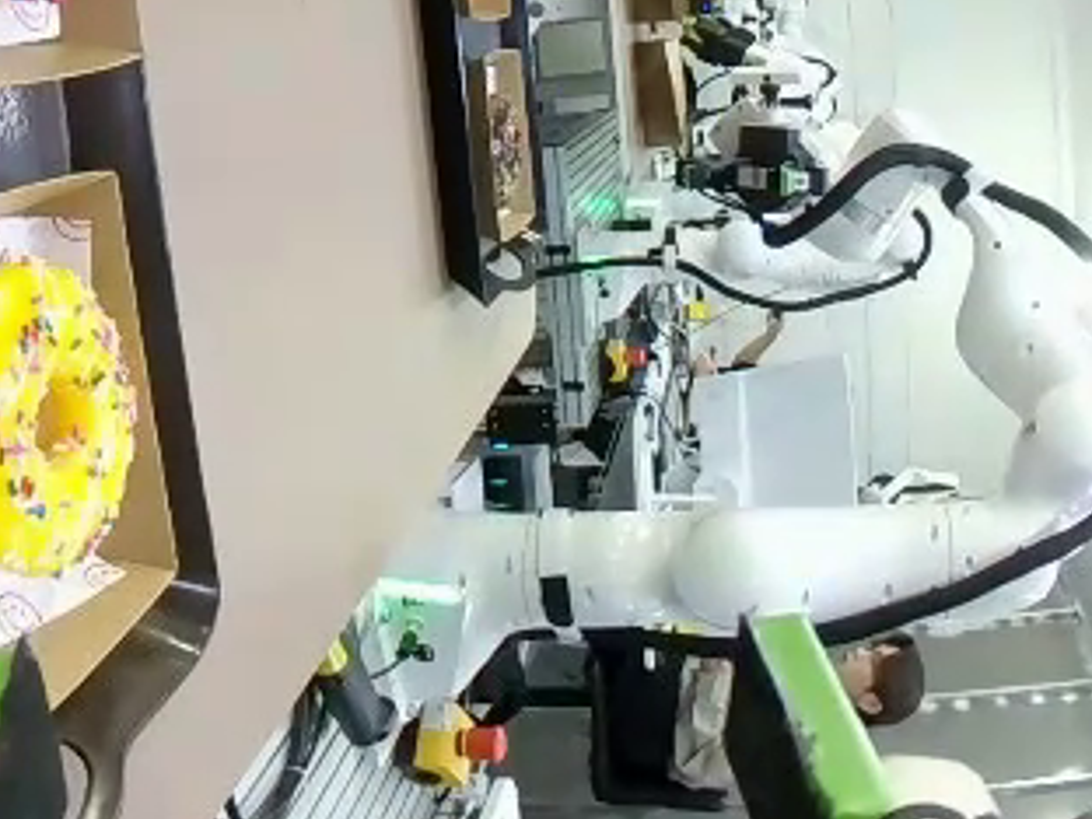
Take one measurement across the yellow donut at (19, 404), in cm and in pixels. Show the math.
Physical size ≈ 8.7 cm
Edge pixels: (19, 264), (19, 572)
Size in the image = 572 - 264 = 308 px
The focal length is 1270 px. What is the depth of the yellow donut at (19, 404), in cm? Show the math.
Distance from the camera = focal length * physical size / size in the image = 1270 * 8.7 / 308 = 35.9 cm
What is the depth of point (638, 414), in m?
3.024
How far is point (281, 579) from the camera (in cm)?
59.6
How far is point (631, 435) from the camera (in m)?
2.966
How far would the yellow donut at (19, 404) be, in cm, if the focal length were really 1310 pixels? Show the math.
Distance from the camera = focal length * physical size / size in the image = 1310 * 8.7 / 308 = 37.0 cm
